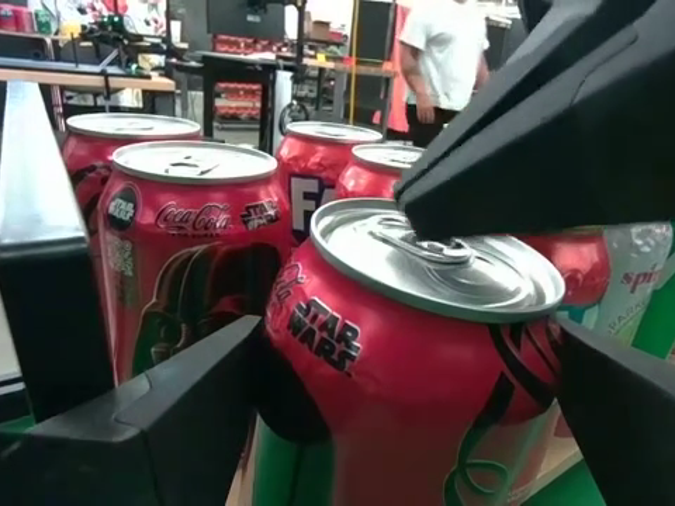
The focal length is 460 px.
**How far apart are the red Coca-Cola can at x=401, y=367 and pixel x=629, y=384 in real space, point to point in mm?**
around 38 mm

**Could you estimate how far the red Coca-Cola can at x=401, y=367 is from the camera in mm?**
around 76 mm

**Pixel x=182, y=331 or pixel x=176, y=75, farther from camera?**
pixel x=176, y=75

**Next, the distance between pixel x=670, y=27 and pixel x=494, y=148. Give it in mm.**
around 32 mm

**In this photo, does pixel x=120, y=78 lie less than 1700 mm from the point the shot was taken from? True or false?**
false

